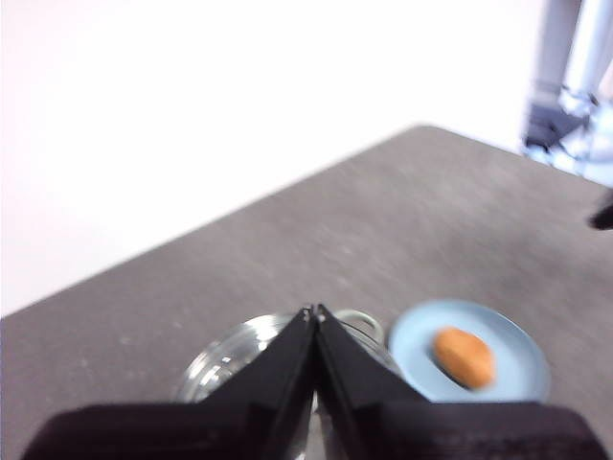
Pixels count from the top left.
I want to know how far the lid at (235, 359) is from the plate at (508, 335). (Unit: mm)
about 386mm
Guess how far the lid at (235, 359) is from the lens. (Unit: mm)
about 483mm
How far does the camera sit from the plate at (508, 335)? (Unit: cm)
about 61.8cm
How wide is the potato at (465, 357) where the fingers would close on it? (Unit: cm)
about 6.3cm
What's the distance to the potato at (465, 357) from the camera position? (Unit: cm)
about 55.5cm
